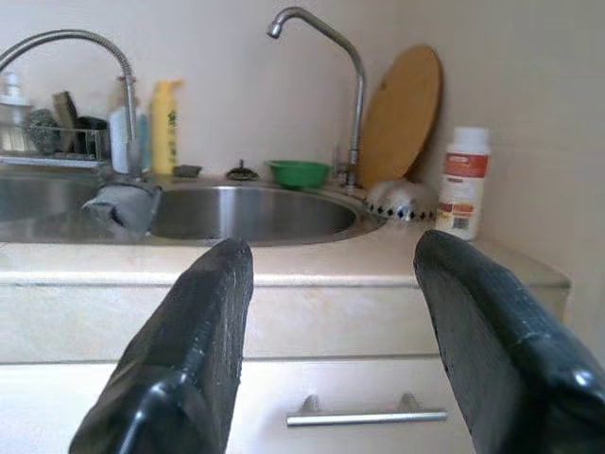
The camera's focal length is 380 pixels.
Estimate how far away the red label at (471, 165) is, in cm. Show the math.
Real span ≈ 4.5 cm
Edge pixels: (447, 164), (487, 167)
Apparent span = √((487 - 447)² + (167 - 164)²) = 40 px
Distance = focal length × real span / apparent span = 380 × 4.5 / 40 = 42.8 cm
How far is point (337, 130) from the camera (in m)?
0.899
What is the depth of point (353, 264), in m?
0.364
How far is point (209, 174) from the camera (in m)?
0.878
